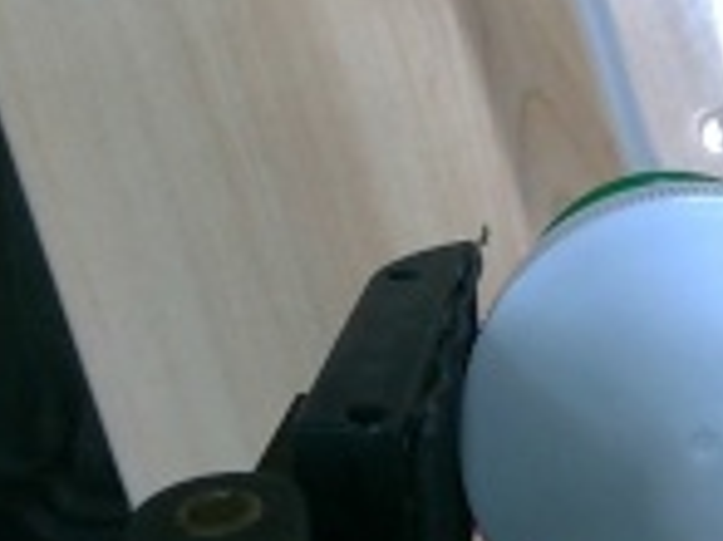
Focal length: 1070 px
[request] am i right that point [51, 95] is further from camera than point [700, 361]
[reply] yes
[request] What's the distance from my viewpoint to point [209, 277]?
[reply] 29.5cm
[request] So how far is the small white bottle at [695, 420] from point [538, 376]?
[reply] 1.3cm
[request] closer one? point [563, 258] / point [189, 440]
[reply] point [563, 258]
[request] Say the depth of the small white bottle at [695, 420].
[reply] 8.1cm
